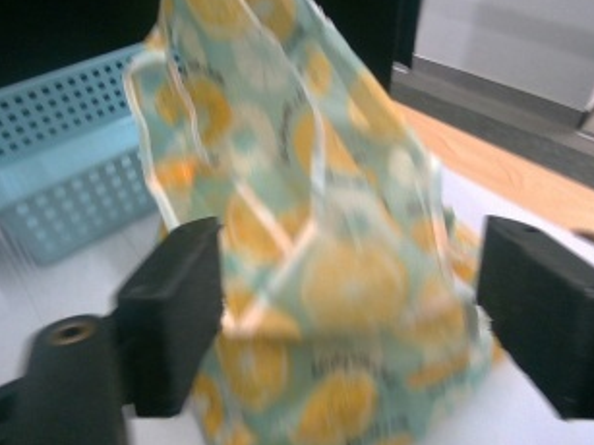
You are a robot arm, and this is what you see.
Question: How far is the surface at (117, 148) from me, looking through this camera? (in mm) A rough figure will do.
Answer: 520 millimeters, roughly.

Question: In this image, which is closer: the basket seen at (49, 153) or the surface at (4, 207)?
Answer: The surface at (4, 207) is the nearer one.

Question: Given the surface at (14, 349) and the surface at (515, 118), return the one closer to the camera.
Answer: The surface at (14, 349) sits closer.

